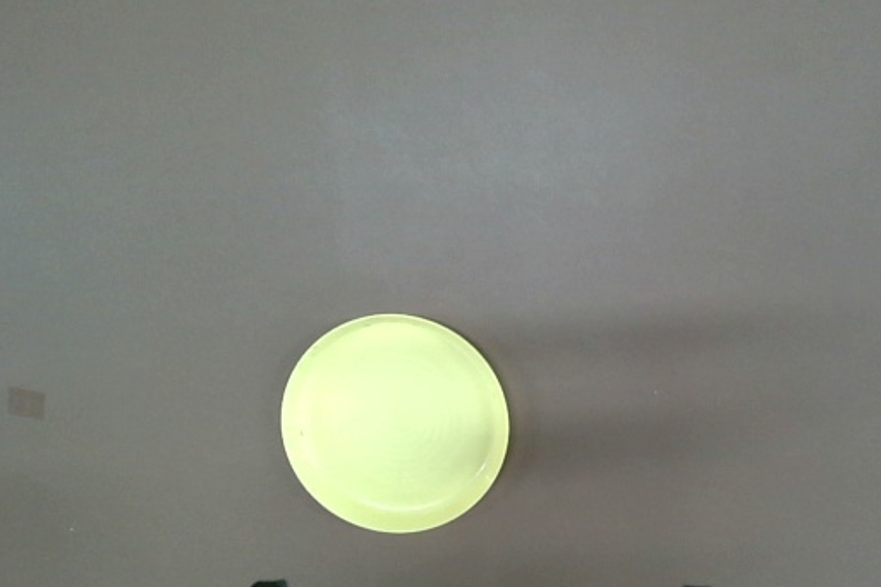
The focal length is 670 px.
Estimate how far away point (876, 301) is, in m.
0.54
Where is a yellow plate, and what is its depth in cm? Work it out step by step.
Location: (395, 407)
Endpoints: (282, 423), (507, 423)
Span in the image = 507 − 282 = 225 px
Actual span ≈ 18.6 cm
Distance = focal length × actual span ÷ span in the image = 670 × 18.6 ÷ 225 = 55.4 cm
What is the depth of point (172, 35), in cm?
50.4
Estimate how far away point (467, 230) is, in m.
0.53
